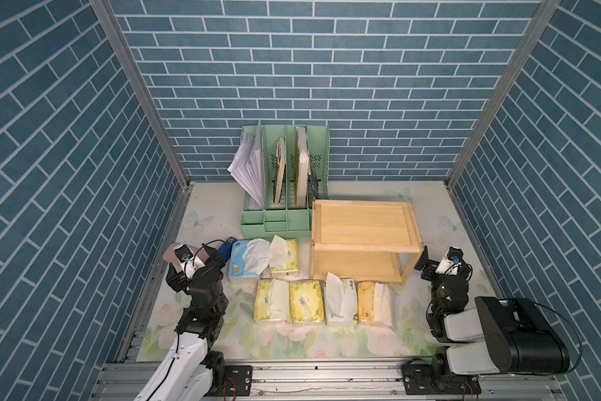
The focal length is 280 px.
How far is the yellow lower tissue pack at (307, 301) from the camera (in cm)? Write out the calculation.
Opposite edges: (290, 301), (324, 301)
True size ≈ 10.3 cm
Size in the image = 324 - 290 = 34 px
Distance = focal length * true size / size in the image = 280 * 10.3 / 34 = 84.8 cm
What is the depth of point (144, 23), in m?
0.797
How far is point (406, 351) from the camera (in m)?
0.807
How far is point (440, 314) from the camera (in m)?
0.715
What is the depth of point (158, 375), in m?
0.494
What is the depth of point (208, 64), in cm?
88.1
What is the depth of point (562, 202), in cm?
73.1
